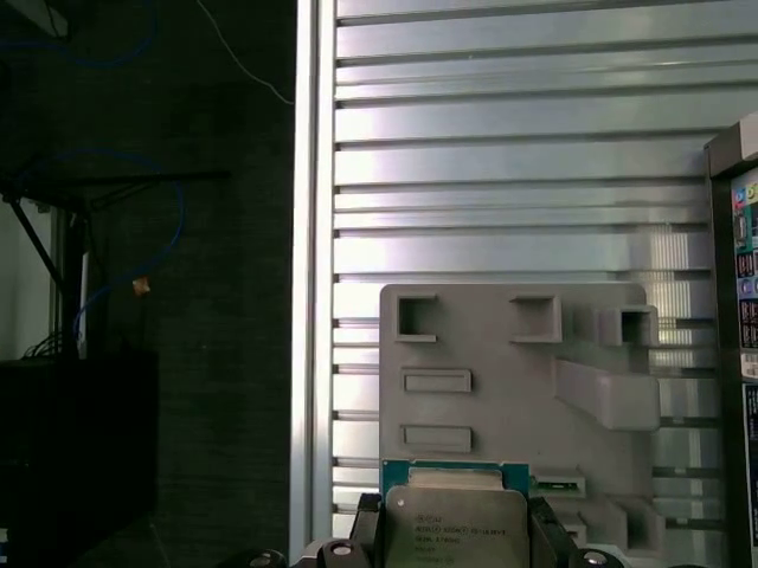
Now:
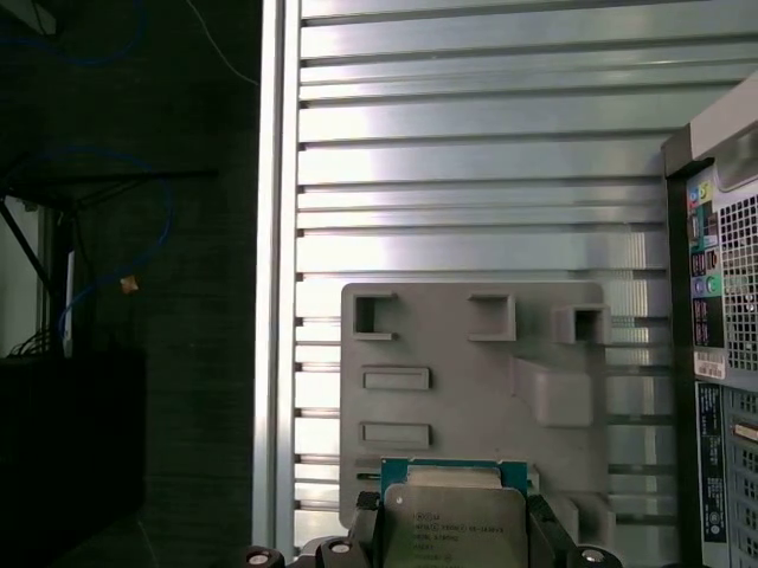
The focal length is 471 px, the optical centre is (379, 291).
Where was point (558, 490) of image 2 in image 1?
[602, 493]
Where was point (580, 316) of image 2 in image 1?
[626, 318]
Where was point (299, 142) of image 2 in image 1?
[335, 142]
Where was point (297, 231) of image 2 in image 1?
[334, 232]
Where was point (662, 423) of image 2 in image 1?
[706, 425]
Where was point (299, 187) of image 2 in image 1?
[335, 188]
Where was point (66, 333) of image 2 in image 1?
[81, 334]
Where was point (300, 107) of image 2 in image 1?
[336, 107]
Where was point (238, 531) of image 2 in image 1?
[252, 534]
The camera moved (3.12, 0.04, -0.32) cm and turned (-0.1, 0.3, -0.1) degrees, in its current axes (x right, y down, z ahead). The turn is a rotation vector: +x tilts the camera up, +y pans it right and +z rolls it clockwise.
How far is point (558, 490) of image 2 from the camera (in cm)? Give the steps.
In image 1: (602, 493)
Lens distortion: small
With the camera's turn undone = (602, 493) rotated by (0.1, -0.3, 0.1) degrees = (598, 492)
Parallax in x = 598 - 558 = 40 px
Pixels from centre = 598 - 379 = 219 px
Depth = (focal length · move right - pixels from centre · move ahead) / parallax = (471 · 3.12 - 219 · (-0.32)) / 40 = (1469.52 - (-70.08)) / 40 = 1539.6 / 40 = 38.5 cm
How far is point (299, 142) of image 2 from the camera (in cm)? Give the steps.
In image 1: (335, 142)
Lens distortion: small
With the camera's turn undone = (335, 142) rotated by (0.1, -0.3, 0.1) degrees = (333, 141)
Parallax in x = 333 - 299 = 34 px
Pixels from centre = 333 - 379 = -46 px
Depth = (focal length · move right - pixels from centre · move ahead) / parallax = (471 · 3.12 - (-46) · (-0.32)) / 34 = (1469.52 - 14.72) / 34 = 1454.8 / 34 = 42.8 cm
